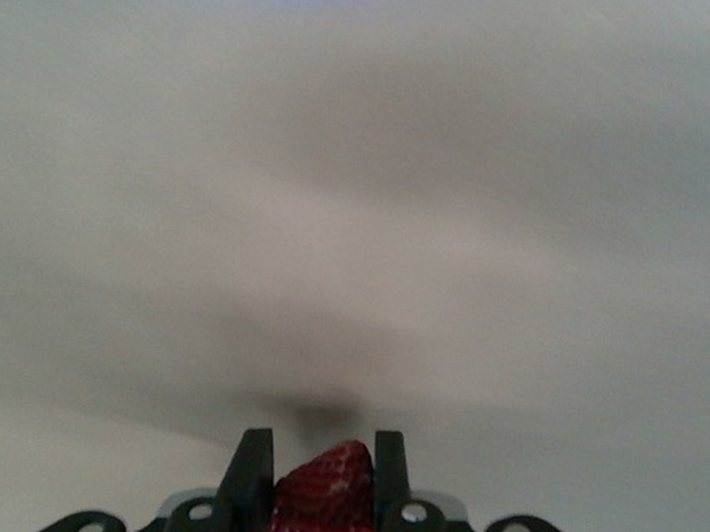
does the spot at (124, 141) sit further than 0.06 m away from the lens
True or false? true
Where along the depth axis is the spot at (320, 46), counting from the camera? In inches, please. 5.2
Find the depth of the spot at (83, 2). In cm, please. 13.3
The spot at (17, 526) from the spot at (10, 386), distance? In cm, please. 5.8
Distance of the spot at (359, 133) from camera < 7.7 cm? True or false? false
